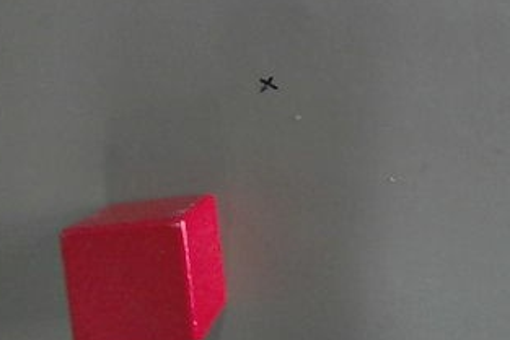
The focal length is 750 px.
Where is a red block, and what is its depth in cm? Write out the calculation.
Pixel: (144, 259)
Opposite edges: (67, 284), (222, 266)
Span in pixels = √((222 - 67)² + (284 - 266)²) = 156 px
True span ≈ 6.3 cm
Depth = focal length · true span / span in pixels = 750 · 6.3 / 156 = 30.3 cm
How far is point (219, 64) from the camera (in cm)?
33.1
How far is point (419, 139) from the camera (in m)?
0.329
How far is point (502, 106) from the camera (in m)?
0.327
